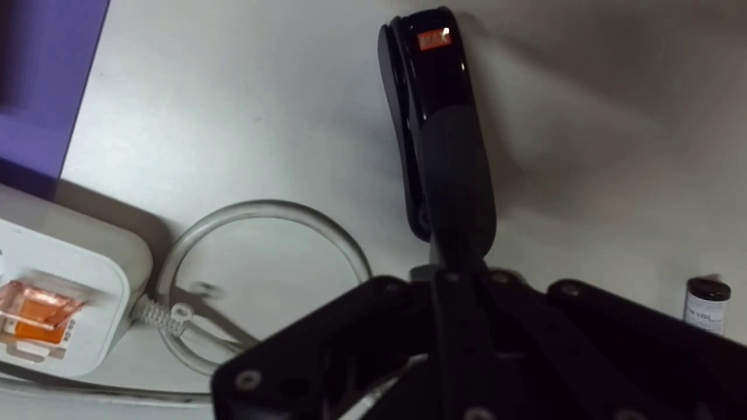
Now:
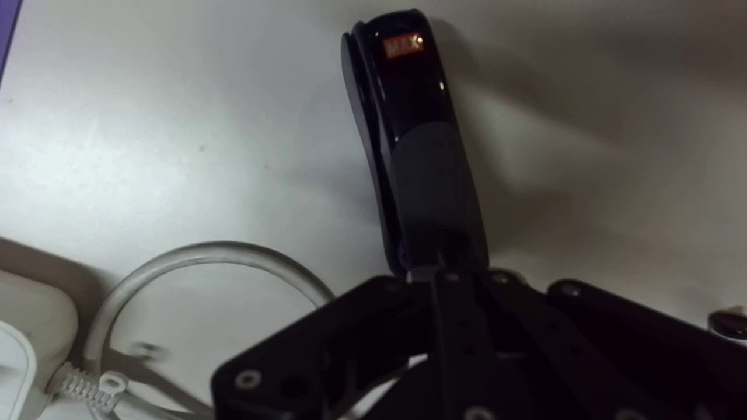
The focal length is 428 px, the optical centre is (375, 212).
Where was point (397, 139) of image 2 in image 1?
[425, 117]
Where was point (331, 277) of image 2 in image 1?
[360, 229]
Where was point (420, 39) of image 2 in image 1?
[447, 32]
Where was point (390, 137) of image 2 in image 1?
[419, 114]
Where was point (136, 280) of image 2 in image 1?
[199, 230]
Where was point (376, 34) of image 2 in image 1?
[410, 27]
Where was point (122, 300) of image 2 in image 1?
[187, 246]
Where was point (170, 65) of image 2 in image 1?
[232, 46]
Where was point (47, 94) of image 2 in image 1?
[131, 70]
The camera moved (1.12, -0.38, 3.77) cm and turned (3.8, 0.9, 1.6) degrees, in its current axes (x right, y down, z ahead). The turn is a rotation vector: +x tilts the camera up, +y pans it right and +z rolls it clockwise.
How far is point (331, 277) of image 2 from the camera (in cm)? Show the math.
Match in image 1: (360, 229)
Lens distortion: small
With the camera's turn undone = (360, 229) rotated by (-3.8, -0.9, -1.6) degrees = (354, 258)
Parallax in x = 354 - 331 = 23 px
Pixels from centre = 354 - 375 = -21 px
Depth = (focal length * move right - pixels from centre * move ahead) / parallax = (428 * 1.12 - (-21) * 3.77) / 23 = (479.36 - (-79.17)) / 23 = 558.53 / 23 = 24.3 cm
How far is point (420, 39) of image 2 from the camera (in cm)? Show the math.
Match in image 1: (447, 32)
Lens distortion: small
With the camera's turn undone = (447, 32) rotated by (-3.8, -0.9, -1.6) degrees = (434, 63)
Parallax in y = 63 - 39 = 24 px
Pixels from centre = 63 - 212 = -149 px
Depth = (focal length * move down - pixels from centre * move ahead) / parallax = (428 * (-0.38) - (-149) * 3.77) / 24 = (-162.64 - (-561.73)) / 24 = 399.09 / 24 = 16.6 cm
